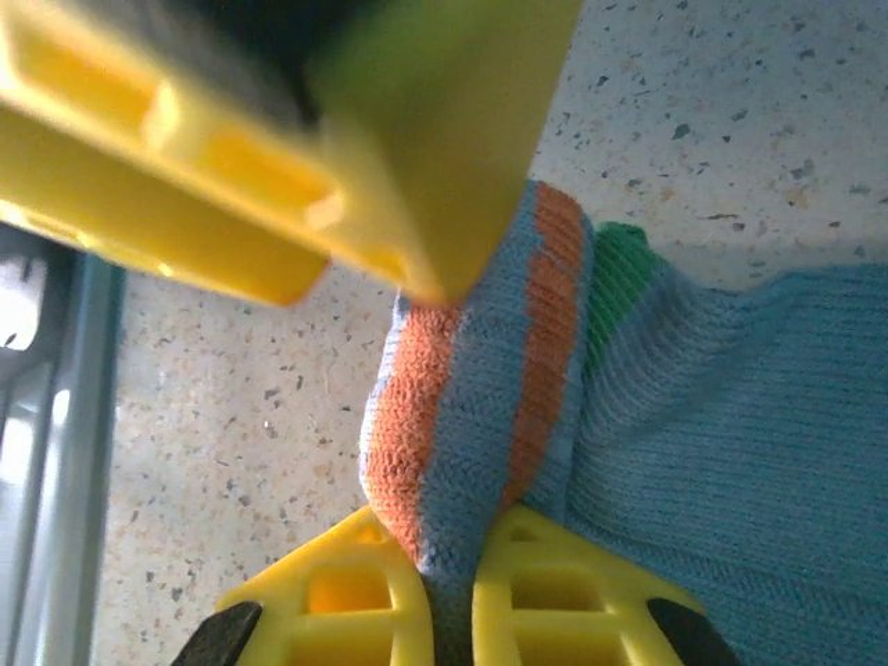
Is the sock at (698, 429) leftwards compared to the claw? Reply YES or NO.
NO
